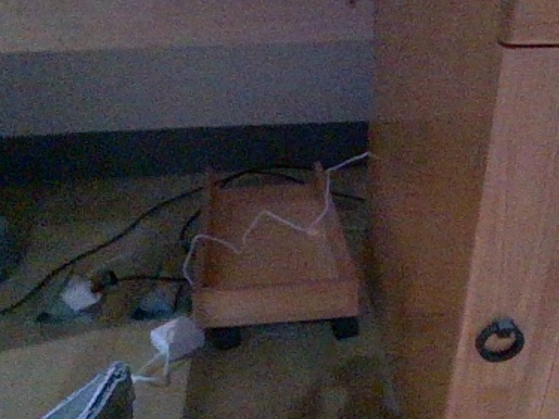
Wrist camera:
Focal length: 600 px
Q: How far is the surface at column 503, row 18 from me, looking through this camera? (Unit: centimetres) Roughly is fine. Digits only.
A: 37
Q: Give me the depth of the surface at column 540, row 115. (Unit: centimetres) Roughly is fine. Digits only.
A: 40
Q: Is the gap between the camera and the surface at column 546, row 205 smaller than 20 cm?
A: nope
Q: how far away is the surface at column 510, row 375 from the camera in this shot
(Unit: centimetres) Roughly is fine. Digits only.
A: 51
Q: How far is the surface at column 362, row 342 from where the picture was taken? (Unit: centimetres) Roughly is fine. Digits only.
A: 89
